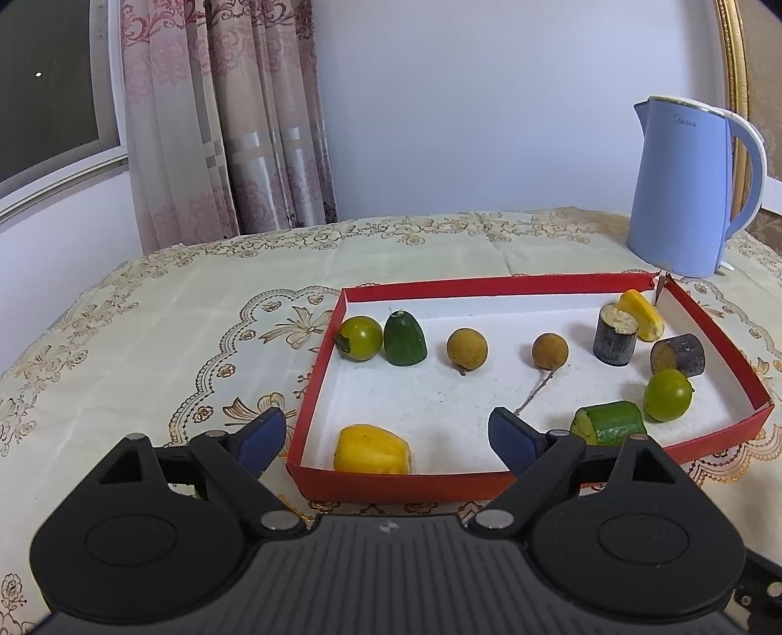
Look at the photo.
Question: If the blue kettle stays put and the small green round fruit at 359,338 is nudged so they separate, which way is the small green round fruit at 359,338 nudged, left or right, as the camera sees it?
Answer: left

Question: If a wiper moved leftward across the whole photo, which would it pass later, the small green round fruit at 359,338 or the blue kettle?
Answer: the small green round fruit

